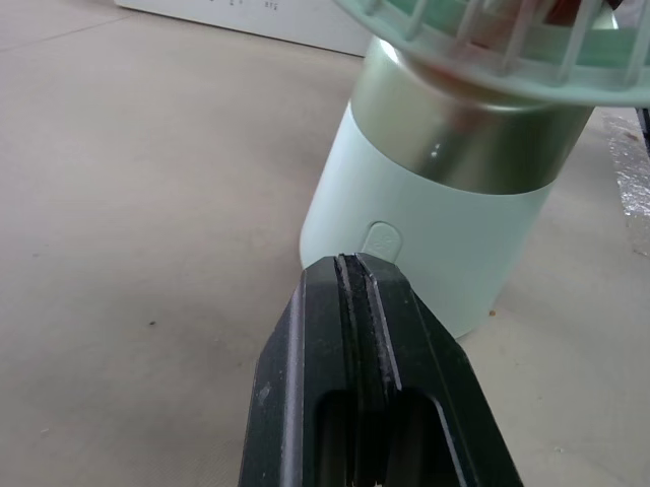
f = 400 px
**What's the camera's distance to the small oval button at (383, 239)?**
approximately 4.5 inches

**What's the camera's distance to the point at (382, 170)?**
approximately 4.1 inches

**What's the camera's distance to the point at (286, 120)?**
approximately 8.7 inches

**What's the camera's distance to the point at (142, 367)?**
approximately 4.3 inches

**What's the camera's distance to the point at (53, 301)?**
approximately 4.6 inches

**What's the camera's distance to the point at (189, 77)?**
approximately 9.2 inches

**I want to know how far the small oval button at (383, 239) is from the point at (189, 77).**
approximately 7.2 inches

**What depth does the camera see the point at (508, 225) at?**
approximately 4.4 inches

